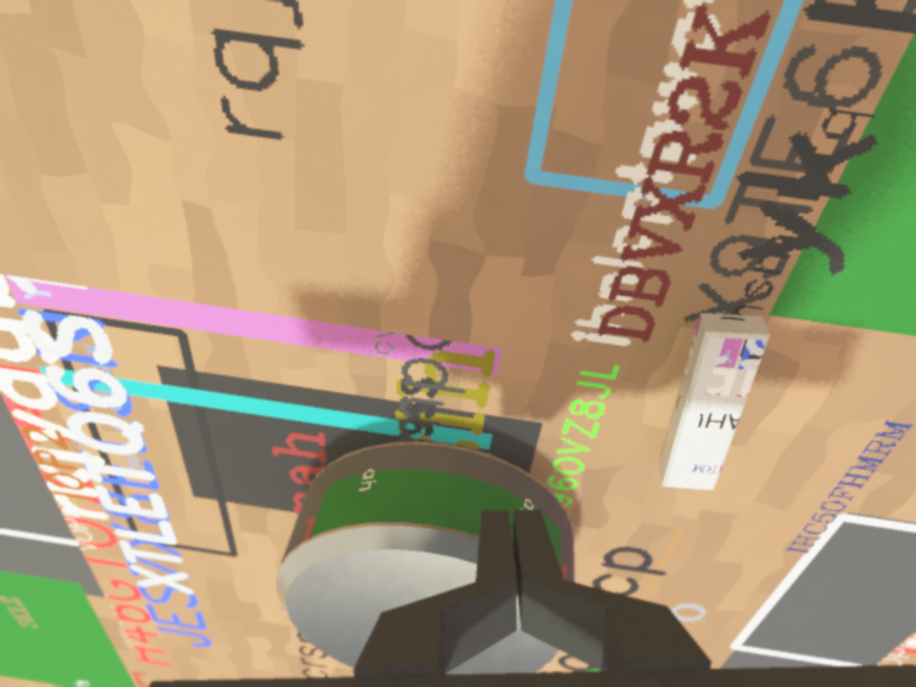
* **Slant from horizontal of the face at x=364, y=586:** 0 degrees
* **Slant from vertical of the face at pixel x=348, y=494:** 0 degrees
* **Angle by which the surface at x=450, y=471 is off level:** 90 degrees
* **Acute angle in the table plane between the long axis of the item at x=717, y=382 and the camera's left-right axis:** 89 degrees
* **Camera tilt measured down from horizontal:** 50 degrees
